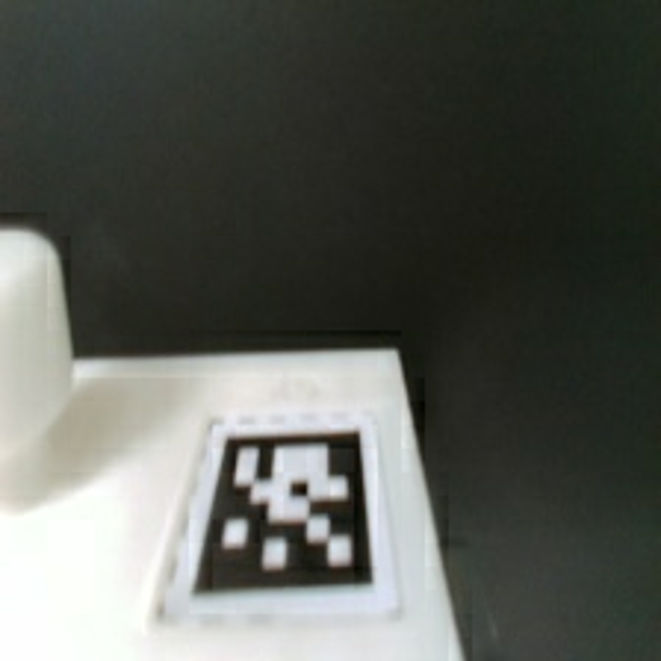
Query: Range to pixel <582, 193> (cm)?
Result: roughly 9.7 centimeters
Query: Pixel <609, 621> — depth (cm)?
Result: roughly 10.9 centimeters
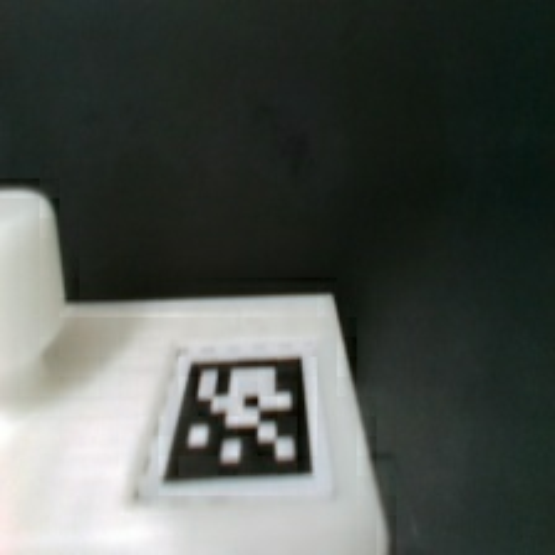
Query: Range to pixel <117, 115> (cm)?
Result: roughly 8.5 centimeters
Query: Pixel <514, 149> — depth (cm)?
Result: roughly 8.9 centimeters
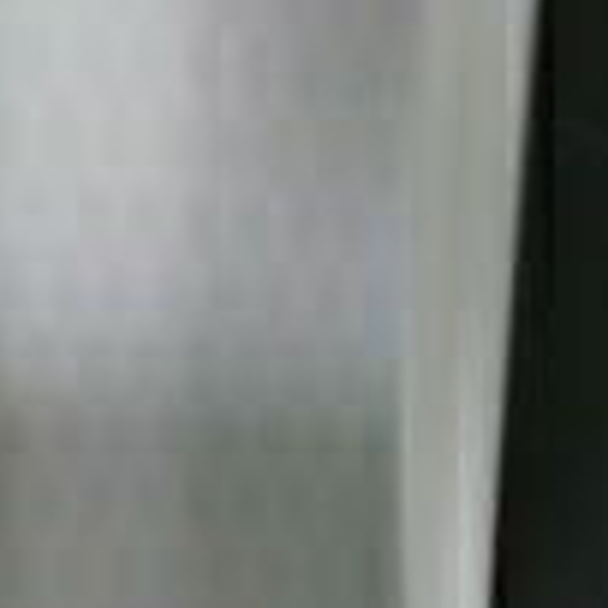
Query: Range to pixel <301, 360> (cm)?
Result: roughly 12.9 centimeters
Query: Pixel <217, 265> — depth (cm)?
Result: roughly 12.7 centimeters
